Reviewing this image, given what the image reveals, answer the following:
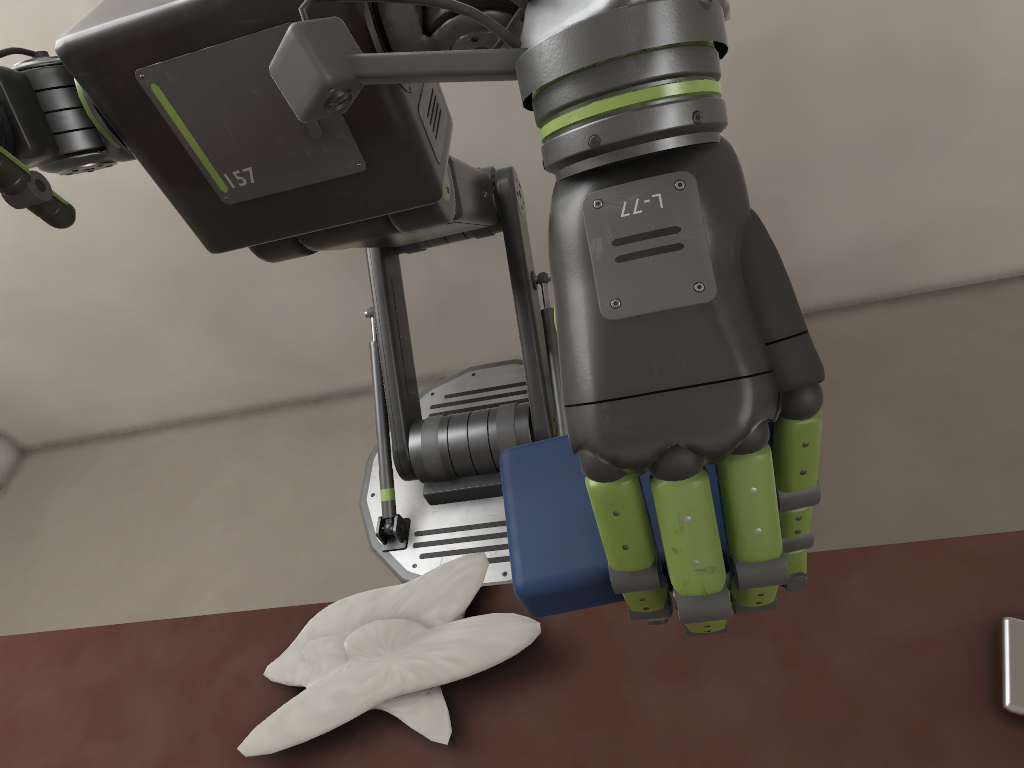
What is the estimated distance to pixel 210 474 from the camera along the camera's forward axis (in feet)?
5.715

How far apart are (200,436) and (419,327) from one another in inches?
29.85

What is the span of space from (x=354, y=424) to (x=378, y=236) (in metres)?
1.012

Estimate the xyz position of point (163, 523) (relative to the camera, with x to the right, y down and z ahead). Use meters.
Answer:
(-0.893, 0.358, 1.673)

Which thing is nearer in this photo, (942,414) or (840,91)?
(840,91)

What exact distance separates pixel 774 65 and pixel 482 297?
29.33 inches

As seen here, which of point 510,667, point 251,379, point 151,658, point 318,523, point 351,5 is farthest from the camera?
point 251,379

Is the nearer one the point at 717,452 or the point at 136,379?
the point at 717,452

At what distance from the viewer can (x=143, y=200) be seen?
134.1 cm

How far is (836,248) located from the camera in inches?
55.44

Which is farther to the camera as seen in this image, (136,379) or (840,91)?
(136,379)

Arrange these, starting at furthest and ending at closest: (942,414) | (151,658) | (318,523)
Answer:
(318,523), (942,414), (151,658)

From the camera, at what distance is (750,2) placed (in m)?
1.046

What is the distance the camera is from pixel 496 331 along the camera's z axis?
63.44 inches

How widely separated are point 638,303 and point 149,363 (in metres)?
1.820

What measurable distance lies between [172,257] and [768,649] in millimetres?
1471

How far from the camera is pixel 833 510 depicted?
48.44 inches

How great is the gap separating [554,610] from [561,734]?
0.525 ft

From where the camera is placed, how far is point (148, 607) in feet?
4.967

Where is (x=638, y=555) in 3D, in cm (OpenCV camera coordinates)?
(4.1, 5.5, 20.9)

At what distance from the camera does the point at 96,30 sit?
556mm

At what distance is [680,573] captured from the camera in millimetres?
200

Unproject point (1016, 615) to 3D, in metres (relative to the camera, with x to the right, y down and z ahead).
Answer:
(0.271, 0.124, 0.351)
